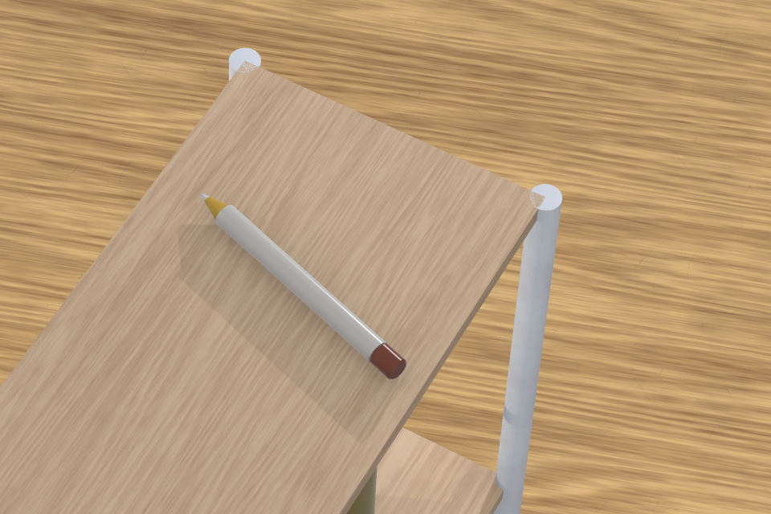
Operator: Are the camera and the point at (537,271) separated by more than 0.7m? (yes/no)
Robot: Yes
Operator: What's the 3D distance the marker at (307,288) to the point at (24,214) (m)? Tell me briefly.
Robot: 1.72m or so.
Operator: Tell me the distance between the camera and the marker at (307,288). I need it in m. Tell me briefly.
Robot: Looks like 1.56m.
Operator: Measure how far the point at (355,275) and the point at (277,108) are from each other. I need it in m. Tell me briefly.
Robot: Somewhere around 0.12m.
Operator: how far away is the point at (24,214) from the camera in this shot
I need it in m. Tell me briefly.
Robot: The point at (24,214) sits about 3.24m away.
Operator: How far is the point at (277,108) from me, looking through this camera (m)? Tell me briefly.
Robot: 1.65m, roughly.
